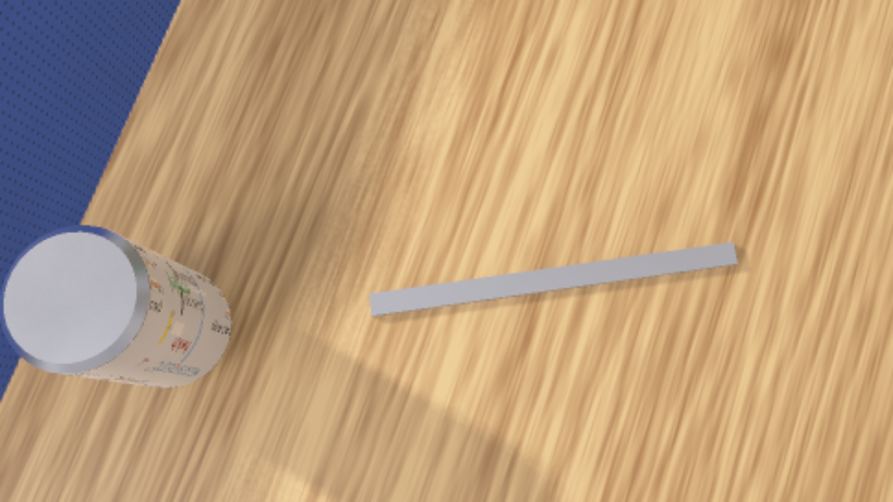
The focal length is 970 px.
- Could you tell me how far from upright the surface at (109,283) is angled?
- 90°
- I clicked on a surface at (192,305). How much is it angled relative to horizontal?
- 90°
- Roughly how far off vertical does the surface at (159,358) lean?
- 0°
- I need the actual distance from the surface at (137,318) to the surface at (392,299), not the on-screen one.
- 15.0 centimeters
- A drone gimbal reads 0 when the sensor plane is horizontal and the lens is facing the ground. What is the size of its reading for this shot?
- 13°
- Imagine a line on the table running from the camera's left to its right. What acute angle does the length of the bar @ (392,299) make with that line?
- 7°
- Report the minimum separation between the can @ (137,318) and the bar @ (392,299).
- 7.7 centimeters
